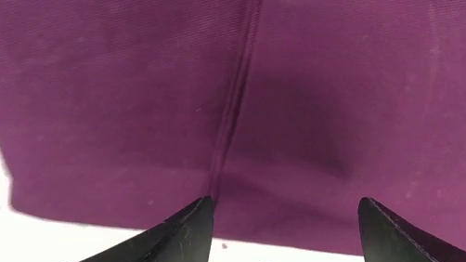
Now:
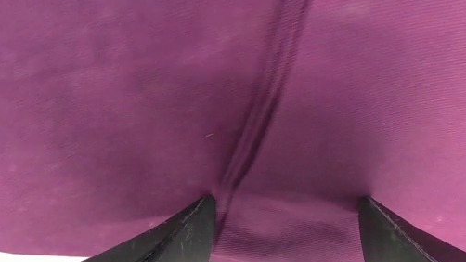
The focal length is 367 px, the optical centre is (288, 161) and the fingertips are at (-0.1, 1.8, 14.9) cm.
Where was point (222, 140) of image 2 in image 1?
[209, 120]
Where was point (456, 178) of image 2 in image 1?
[410, 151]
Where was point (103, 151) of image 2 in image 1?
[112, 126]
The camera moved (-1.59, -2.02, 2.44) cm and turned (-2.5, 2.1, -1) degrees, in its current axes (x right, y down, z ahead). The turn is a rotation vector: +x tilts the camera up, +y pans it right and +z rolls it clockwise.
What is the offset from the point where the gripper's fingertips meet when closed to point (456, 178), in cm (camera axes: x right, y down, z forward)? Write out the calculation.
Match in image 1: (410, 151)
Lens distortion: small
Corrected for the turn = (410, 151) rotated by (2.5, -2.1, 1) degrees = (396, 137)
Disparity in x = 396 − 456 = -60 px
Pixels from centre = 396 − 288 = 108 px
Depth = (focal length × move right − pixels from centre × move ahead) / disparity = (367 × (-1.59) − 108 × 2.44) / (-60) = (-583.53 − 263.52) / (-60) = -847.05 / (-60) = 14.1 cm
Right of the camera = (x − centre x) × depth / focal length = (456 − 288) × 14.1 / 367 = 6.5 cm
Down from the camera = (y − centre y) × depth / focal length = (178 − 161) × 14.1 / 367 = 0.7 cm
Offset = (right, down, depth) − fingertips = (6.5, 0.7, 14.1) − (-0.1, 1.8, 14.9) = (6.6, -1.1, -0.8) cm
Between the fingers? no
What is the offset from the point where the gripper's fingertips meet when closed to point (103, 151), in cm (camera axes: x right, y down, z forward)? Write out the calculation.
Match in image 1: (112, 126)
Lens distortion: small
Corrected for the turn = (112, 126) rotated by (2.5, -2.1, 1) degrees = (95, 106)
Disparity in y = 106 − 151 = -45 px
Pixels from centre = 106 − 161 = -55 px
Depth = (focal length × move down − pixels from centre × move ahead) / disparity = (367 × (-2.02) − (-55) × 2.44) / (-45) = (-741.34 − (-134.2)) / (-45) = -607.14 / (-45) = 13.5 cm
Right of the camera = (x − centre x) × depth / focal length = (103 − 288) × 13.5 / 367 = -6.8 cm
Down from the camera = (y − centre y) × depth / focal length = (151 − 161) × 13.5 / 367 = -0.4 cm
Offset = (right, down, depth) − fingertips = (-6.8, -0.4, 13.5) − (-0.1, 1.8, 14.9) = (-6.7, -2.2, -1.4) cm
Between the fingers? no
